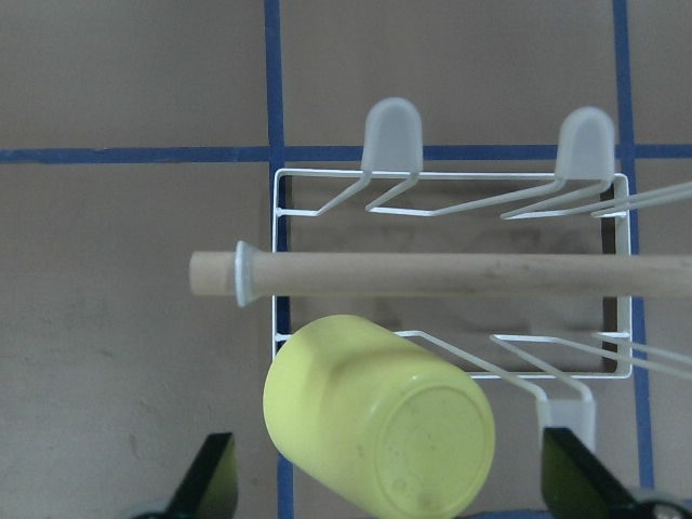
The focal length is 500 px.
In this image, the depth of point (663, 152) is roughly 341 mm.
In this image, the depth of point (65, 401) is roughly 312 mm.
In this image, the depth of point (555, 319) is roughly 332 mm.
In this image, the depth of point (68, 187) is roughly 318 mm.
